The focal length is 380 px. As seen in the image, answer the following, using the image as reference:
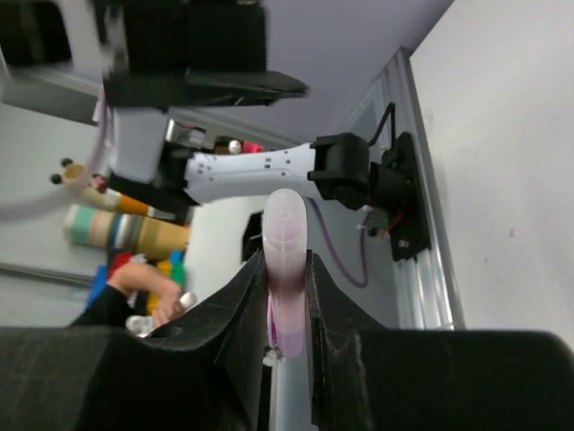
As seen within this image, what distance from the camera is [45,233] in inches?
95.43

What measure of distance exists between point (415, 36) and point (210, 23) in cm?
55.1

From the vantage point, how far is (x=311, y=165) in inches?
19.30

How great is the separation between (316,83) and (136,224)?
6.786ft

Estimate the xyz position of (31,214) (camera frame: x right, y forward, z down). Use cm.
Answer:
(-161.8, 244.3, -0.6)

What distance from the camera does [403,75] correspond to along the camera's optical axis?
64.0cm

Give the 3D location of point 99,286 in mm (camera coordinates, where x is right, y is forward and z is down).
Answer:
(-1124, 2306, 423)

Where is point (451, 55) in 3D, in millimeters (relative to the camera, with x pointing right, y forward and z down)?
(238, 536, -231)

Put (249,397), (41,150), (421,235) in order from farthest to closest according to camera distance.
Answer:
(41,150) > (421,235) > (249,397)

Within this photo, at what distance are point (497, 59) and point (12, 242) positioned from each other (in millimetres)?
2726

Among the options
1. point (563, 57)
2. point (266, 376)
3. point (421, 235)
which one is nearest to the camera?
point (563, 57)

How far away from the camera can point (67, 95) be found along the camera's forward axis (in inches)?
33.99

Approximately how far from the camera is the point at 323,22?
0.645 metres

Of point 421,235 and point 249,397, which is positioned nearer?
point 249,397

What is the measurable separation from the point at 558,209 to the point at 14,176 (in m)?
2.967

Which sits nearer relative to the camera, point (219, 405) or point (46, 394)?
point (46, 394)

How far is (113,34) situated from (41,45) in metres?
0.039

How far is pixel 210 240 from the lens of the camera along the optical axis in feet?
7.616

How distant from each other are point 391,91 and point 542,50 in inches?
11.58

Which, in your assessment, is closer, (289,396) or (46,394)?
(46,394)

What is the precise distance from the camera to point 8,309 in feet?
7.259

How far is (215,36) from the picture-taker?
0.223 metres

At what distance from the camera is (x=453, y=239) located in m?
0.447
